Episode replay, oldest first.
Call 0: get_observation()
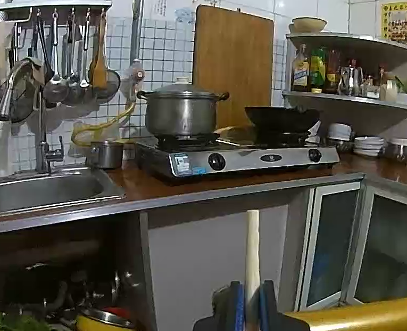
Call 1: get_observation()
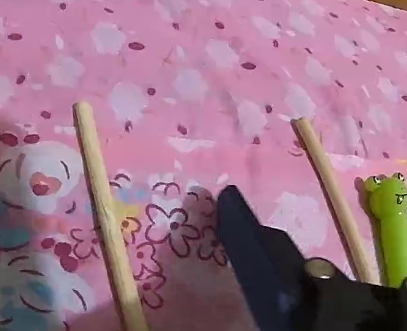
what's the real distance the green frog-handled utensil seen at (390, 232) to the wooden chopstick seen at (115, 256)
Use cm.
11 cm

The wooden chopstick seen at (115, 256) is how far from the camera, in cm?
12 cm

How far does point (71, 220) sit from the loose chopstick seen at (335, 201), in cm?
10 cm

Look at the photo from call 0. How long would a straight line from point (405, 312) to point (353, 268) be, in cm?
135 cm

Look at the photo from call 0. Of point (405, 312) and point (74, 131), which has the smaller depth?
Point (405, 312)

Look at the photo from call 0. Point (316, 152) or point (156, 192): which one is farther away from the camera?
Point (316, 152)

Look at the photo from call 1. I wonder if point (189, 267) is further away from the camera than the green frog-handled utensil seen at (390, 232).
No

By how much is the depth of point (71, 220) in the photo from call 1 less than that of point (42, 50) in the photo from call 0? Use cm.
96 cm

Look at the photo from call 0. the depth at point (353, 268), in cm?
129 cm

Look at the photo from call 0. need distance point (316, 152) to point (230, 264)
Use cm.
53 cm

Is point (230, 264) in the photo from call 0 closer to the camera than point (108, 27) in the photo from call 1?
No

